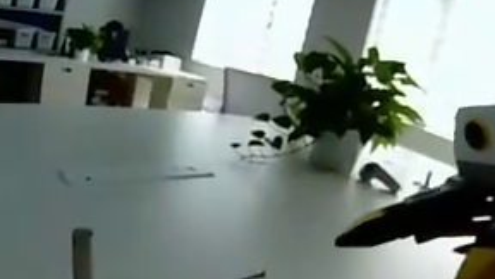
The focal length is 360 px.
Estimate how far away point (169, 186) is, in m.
0.589
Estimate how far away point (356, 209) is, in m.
0.721
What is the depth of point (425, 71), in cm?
239.5
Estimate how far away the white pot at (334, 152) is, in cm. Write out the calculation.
True span ≈ 13.5 cm
Opposite edges: (314, 144), (360, 156)
Apparent span = sqrt((360 - 314)^2 + (156 - 144)^2) = 48 px
Depth = focal length * true span / apparent span = 360 * 13.5 / 48 = 101.2 cm
